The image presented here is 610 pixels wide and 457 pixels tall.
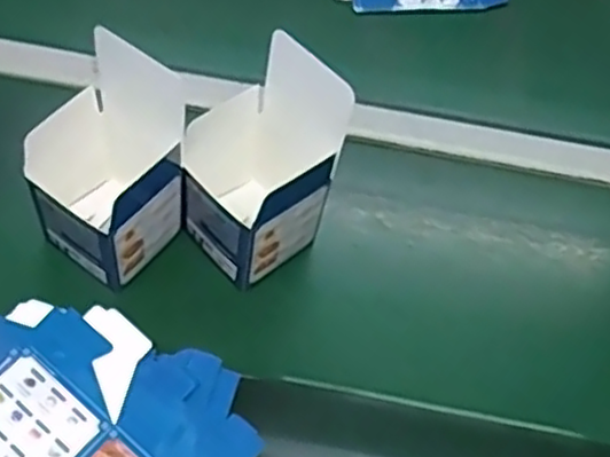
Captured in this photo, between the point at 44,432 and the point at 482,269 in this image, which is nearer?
the point at 44,432

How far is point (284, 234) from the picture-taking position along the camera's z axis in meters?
0.610

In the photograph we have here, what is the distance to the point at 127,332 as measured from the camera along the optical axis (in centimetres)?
52.7

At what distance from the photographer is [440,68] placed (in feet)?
2.626

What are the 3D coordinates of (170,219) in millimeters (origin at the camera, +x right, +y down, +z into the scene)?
(-106, -7, 623)

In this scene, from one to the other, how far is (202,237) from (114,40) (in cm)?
17.1

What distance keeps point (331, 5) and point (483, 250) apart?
0.979 feet

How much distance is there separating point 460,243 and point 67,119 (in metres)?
0.344

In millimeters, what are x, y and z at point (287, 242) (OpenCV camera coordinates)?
(-14, 11, 622)

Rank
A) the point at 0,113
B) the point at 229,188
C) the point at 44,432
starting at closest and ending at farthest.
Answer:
the point at 44,432 < the point at 229,188 < the point at 0,113

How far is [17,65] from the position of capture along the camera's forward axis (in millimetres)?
749

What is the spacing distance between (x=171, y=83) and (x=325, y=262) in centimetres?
19.5

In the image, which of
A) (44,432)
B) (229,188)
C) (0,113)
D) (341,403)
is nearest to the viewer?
(44,432)

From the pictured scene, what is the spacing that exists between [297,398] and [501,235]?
247 mm

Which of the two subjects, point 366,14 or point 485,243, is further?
point 366,14

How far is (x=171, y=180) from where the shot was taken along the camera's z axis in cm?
58.0

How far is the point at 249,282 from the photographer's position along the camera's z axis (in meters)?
0.624

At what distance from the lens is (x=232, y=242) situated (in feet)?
1.996

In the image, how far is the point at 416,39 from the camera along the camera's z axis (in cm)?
80.2

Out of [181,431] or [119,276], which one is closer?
[181,431]

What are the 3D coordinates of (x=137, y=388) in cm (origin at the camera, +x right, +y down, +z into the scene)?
(-10.8, 10.3, 50.8)

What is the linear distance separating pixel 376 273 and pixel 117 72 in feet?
0.885

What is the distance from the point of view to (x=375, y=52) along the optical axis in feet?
2.668
